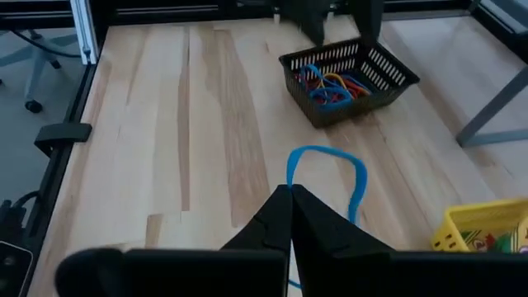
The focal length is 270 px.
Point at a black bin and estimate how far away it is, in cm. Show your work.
Pixel: (347, 56)
Edge pixels: (291, 94), (402, 64)
Span in the image = √((402 - 291)² + (94 - 64)²) = 115 px
Physical span ≈ 15.7 cm
Depth = focal length × physical span / span in the image = 270 × 15.7 / 115 = 36.9 cm
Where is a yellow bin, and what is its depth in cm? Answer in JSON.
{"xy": [475, 223], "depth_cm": 25.6}
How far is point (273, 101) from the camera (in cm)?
38.9
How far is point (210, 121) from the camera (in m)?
0.362
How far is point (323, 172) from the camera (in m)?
0.323
